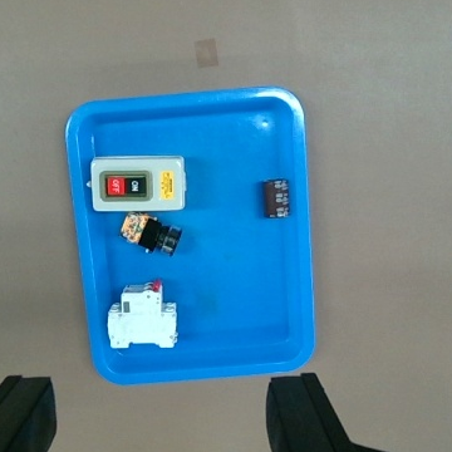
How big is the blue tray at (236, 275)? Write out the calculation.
True size: about 32.7 cm
Edges: (181, 95), (205, 377)
Size in pixels = sqrt((205 - 181)^2 + (377 - 95)^2) = 283 px
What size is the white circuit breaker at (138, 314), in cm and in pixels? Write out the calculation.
True size: about 7.8 cm
Edges: (108, 315), (175, 313)
Size in pixels = sqrt((175 - 108)^2 + (315 - 313)^2) = 67 px
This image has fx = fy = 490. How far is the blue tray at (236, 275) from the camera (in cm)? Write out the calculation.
Depth = focal length * true size / size in pixels = 490 * 32.7 / 283 = 56.6 cm
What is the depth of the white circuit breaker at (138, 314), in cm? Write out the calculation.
Depth = focal length * true size / size in pixels = 490 * 7.8 / 67 = 57.0 cm
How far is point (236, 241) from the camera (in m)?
0.583
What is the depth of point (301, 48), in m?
0.549
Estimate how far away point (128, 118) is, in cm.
55.2
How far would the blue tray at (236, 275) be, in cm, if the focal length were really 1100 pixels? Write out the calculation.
Depth = focal length * true size / size in pixels = 1100 * 32.7 / 283 = 127.1 cm
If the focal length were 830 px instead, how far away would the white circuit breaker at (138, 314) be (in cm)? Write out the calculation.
Depth = focal length * true size / size in pixels = 830 * 7.8 / 67 = 96.6 cm
